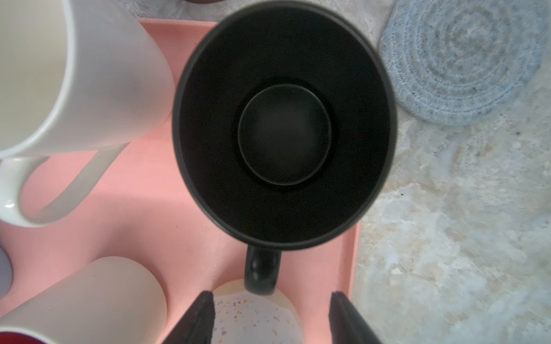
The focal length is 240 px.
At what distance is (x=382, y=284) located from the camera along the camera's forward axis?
0.638 feet

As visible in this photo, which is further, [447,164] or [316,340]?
[316,340]

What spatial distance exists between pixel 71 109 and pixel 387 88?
11.8 centimetres

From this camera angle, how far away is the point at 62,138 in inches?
3.74

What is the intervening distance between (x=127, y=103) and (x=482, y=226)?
0.255 meters

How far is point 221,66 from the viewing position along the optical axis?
10.4 cm

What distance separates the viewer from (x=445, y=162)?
0.588 ft

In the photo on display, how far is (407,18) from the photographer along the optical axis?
16.7cm

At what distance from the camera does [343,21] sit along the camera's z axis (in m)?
0.082

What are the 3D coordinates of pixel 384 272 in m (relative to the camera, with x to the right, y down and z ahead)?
(0.089, 0.076, 0.193)

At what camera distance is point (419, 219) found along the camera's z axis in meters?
0.186

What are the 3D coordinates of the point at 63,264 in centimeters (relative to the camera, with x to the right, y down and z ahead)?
(-18.8, 7.6, 20.8)

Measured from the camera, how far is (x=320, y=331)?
0.201m

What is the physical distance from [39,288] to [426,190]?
0.344 m

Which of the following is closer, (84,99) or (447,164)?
(84,99)

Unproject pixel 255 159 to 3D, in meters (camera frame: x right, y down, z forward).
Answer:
(-0.016, -0.009, 0.181)

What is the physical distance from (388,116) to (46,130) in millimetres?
127

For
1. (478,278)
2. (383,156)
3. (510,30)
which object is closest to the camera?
(383,156)

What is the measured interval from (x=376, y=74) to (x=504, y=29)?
0.522 ft

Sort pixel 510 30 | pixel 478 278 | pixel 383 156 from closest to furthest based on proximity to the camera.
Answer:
pixel 383 156 < pixel 510 30 < pixel 478 278

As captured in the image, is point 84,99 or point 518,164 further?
point 518,164

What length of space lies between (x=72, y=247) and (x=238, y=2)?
0.237m

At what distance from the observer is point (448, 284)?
191mm
